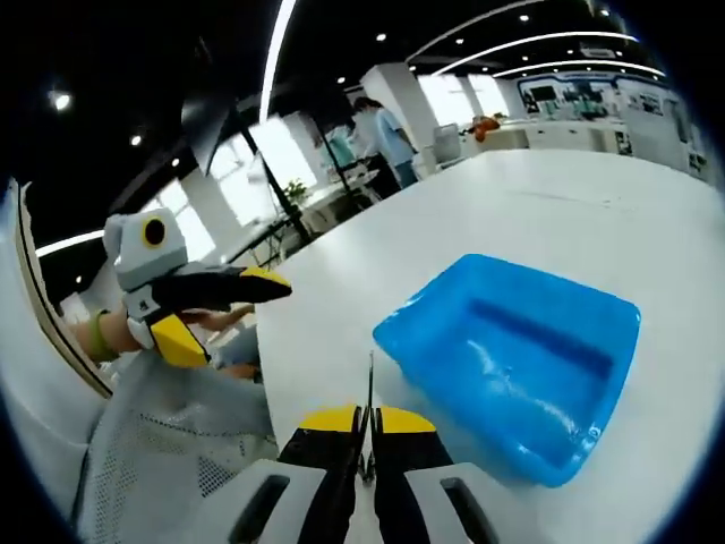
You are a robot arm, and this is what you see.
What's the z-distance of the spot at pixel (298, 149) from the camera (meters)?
3.509

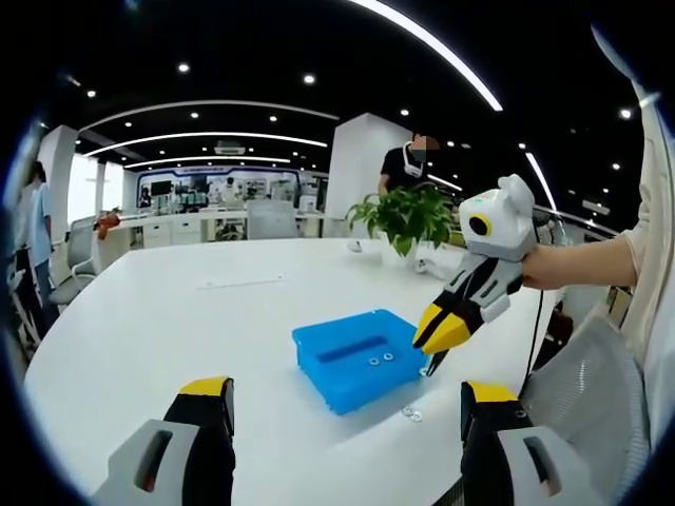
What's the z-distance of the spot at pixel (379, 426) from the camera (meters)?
0.201

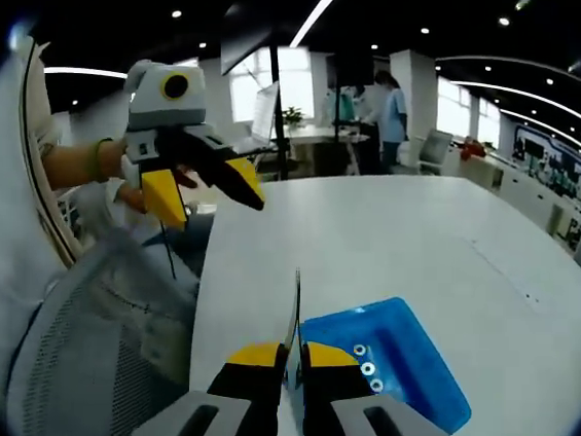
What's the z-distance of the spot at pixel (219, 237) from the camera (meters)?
0.439

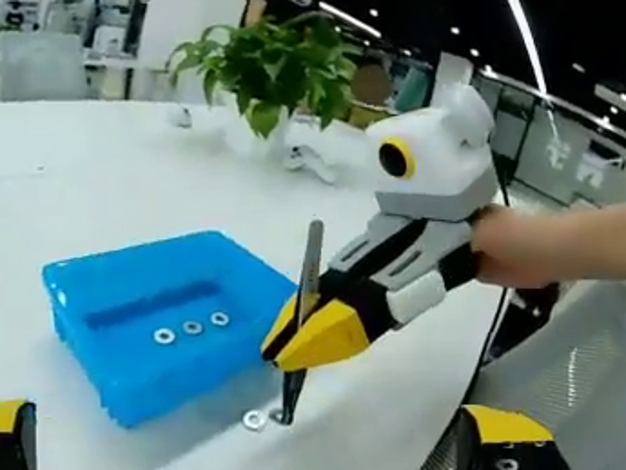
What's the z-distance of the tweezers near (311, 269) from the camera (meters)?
0.205

